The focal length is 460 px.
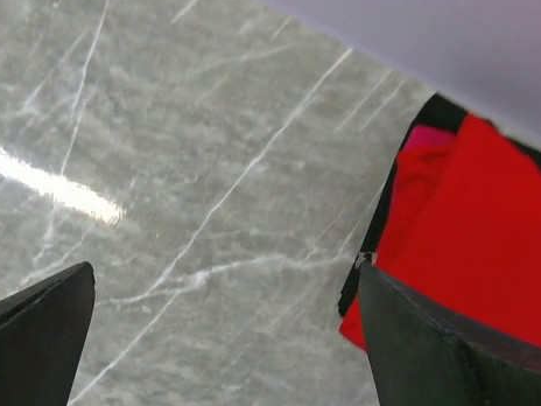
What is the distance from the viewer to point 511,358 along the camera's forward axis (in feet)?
0.250

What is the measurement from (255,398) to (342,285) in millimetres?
132

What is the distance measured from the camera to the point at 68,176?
0.407 meters

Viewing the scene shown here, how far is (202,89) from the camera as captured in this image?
1.442ft

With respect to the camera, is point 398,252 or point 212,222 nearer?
point 398,252

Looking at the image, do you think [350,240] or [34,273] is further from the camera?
[350,240]

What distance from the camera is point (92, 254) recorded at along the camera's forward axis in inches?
15.81

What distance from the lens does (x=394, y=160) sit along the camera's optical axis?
45.9 centimetres

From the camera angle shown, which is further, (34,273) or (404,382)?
(34,273)

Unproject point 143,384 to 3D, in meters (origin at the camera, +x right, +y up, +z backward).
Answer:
(-0.113, -0.161, -0.395)

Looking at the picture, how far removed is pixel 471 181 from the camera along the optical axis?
1.264ft

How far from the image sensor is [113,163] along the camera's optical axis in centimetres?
41.5

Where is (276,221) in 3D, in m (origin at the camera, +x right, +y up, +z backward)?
(0.005, -0.017, -0.436)

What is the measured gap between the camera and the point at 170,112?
43.1 centimetres

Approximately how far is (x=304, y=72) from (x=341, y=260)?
188 mm

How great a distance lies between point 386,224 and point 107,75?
11.50 inches

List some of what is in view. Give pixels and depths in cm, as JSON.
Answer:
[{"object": "bright red t-shirt", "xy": [510, 232], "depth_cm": 39.2}]

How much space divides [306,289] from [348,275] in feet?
0.137
